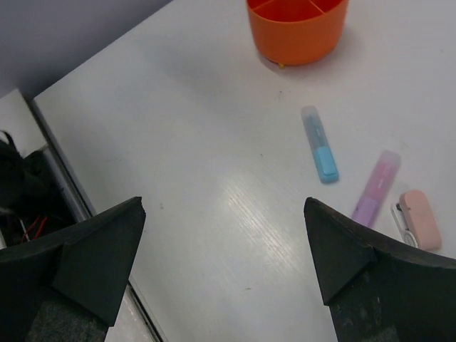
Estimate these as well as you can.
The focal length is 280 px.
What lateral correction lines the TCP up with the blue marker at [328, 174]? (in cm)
right: 12.5

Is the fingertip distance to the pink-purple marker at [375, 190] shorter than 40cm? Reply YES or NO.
YES.

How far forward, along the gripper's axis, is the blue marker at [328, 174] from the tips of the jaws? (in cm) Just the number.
14.3

